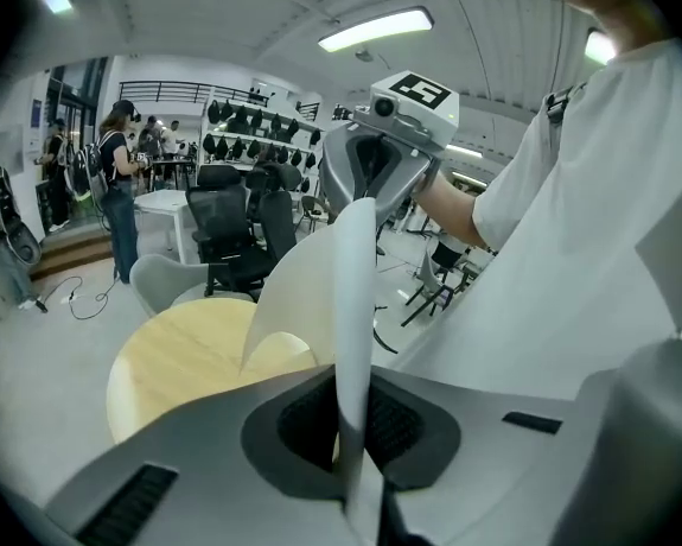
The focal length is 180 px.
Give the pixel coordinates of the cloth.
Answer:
(354, 317)

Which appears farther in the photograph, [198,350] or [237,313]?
[237,313]

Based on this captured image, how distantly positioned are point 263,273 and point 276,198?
20.88 inches

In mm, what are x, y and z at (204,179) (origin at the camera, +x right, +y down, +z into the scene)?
(-1050, -714, 1102)

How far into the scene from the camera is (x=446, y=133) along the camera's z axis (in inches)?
5.24

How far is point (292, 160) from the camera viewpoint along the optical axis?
2.485m

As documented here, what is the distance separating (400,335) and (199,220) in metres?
2.007

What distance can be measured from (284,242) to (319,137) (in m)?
2.452

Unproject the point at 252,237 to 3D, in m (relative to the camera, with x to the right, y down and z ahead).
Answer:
(-0.808, -0.318, 1.527)

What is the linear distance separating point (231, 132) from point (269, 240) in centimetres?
216.3

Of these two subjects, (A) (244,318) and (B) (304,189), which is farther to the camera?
(B) (304,189)

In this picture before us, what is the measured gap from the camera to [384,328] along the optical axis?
1.703 meters

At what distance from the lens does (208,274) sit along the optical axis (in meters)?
0.875

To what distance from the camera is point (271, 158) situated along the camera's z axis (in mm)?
2197

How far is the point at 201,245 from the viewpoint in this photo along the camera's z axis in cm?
94.4

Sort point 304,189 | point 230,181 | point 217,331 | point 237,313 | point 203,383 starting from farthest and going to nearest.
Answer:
point 304,189
point 230,181
point 237,313
point 217,331
point 203,383

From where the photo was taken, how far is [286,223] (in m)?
1.076

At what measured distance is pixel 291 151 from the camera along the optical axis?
2.389m
